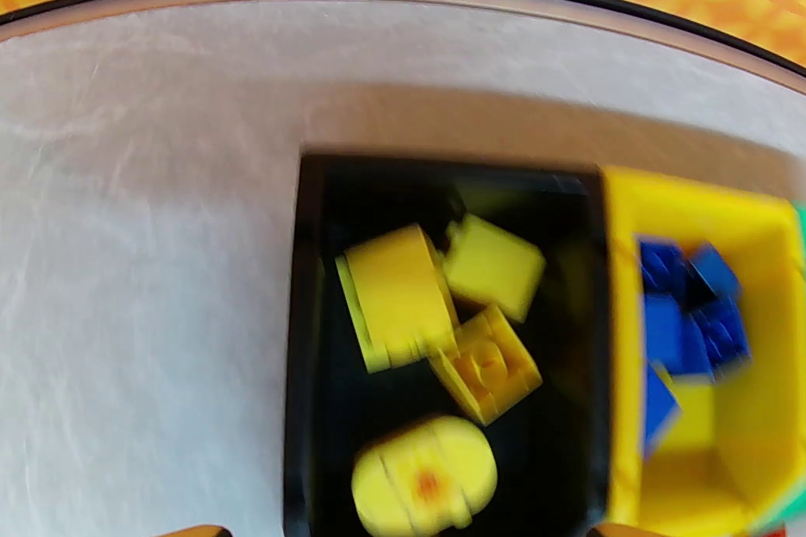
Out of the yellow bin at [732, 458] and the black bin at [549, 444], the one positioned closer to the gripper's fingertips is the black bin.
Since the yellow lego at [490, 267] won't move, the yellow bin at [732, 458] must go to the left in the image to meet it.
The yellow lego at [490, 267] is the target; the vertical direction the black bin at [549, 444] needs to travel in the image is up.
